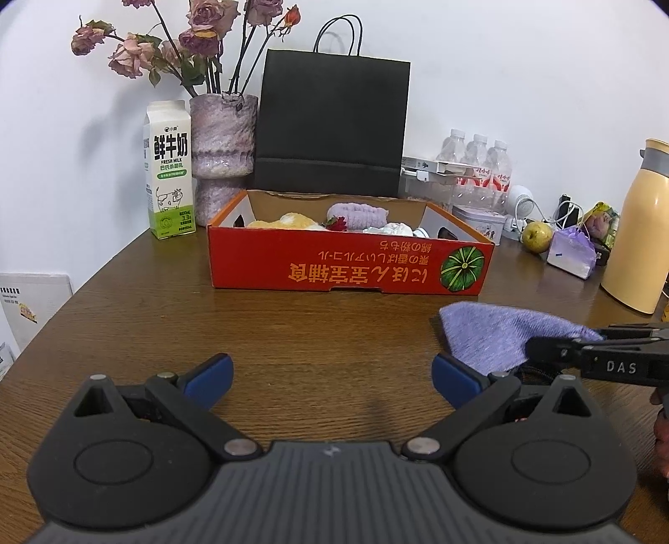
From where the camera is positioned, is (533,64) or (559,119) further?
(559,119)

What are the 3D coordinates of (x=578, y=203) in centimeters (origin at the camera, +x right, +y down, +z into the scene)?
(75.6, -23.2, 71.8)

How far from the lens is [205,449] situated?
0.060 metres

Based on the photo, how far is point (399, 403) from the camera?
0.205 m

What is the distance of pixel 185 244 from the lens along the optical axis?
1.484 ft

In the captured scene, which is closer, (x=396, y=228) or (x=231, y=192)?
(x=396, y=228)

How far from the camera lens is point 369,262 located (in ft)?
1.086

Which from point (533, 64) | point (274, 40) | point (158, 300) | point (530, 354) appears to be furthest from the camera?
point (533, 64)

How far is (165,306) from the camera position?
0.291m

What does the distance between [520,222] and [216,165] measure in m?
0.684

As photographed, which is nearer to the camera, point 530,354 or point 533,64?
point 530,354

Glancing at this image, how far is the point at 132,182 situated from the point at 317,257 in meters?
0.530

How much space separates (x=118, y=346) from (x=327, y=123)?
0.449 metres

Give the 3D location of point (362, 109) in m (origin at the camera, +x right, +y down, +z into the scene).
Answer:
(0.051, -0.287, 0.474)

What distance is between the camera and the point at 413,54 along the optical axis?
20.70 inches

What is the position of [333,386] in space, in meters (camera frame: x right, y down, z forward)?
(0.000, 0.078, 0.217)

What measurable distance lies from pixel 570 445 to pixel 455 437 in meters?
0.029

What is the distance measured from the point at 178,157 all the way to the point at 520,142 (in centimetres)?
76.4

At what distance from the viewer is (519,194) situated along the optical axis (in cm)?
62.3

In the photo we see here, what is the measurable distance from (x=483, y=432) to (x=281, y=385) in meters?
0.174

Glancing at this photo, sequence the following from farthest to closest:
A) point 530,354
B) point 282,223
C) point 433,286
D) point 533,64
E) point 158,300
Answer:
point 533,64, point 282,223, point 433,286, point 158,300, point 530,354

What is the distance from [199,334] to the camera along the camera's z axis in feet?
0.840

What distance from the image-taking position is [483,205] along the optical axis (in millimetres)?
636
